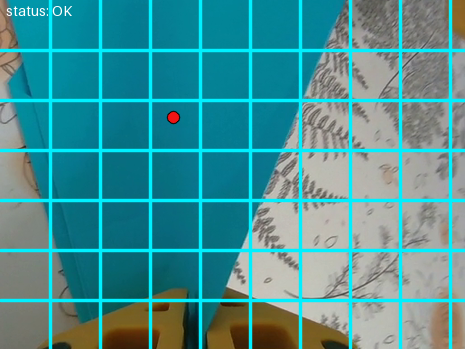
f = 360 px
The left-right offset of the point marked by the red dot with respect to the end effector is 0.006 m left.
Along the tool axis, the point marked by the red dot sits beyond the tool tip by 0.033 m.
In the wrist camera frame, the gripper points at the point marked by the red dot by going up.
